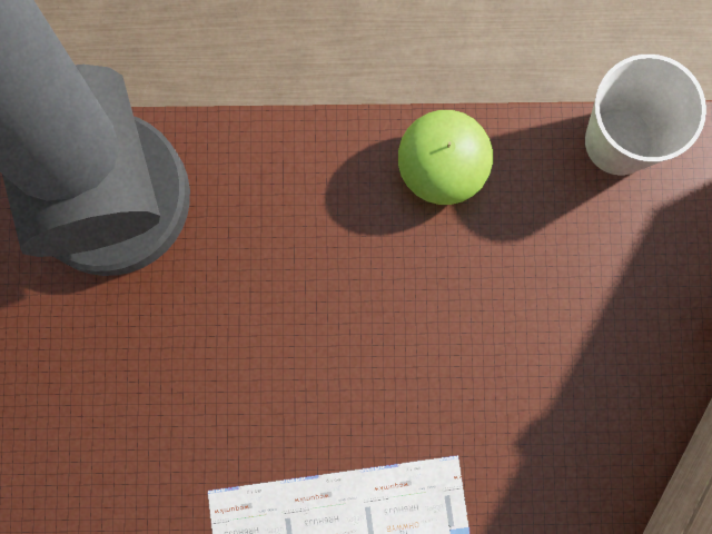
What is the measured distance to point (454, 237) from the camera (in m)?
0.916

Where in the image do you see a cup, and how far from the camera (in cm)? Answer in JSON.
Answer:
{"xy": [644, 115], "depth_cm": 91.9}

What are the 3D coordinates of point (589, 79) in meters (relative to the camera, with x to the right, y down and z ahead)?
(0.408, -0.328, 1.861)

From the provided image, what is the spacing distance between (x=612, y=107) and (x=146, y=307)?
43.6cm

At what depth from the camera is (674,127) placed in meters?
0.877

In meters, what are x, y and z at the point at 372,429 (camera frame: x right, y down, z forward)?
(0.014, 0.137, 0.893)

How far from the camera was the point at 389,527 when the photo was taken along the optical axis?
88.1cm

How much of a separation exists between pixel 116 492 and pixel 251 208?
263 millimetres

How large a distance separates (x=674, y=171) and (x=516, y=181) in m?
0.138

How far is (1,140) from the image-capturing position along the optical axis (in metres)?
0.598

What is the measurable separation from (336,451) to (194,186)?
258 mm

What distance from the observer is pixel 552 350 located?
0.902 meters

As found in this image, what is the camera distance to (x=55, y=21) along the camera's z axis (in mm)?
1882

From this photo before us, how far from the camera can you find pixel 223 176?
0.925 m

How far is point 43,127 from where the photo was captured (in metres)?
0.605
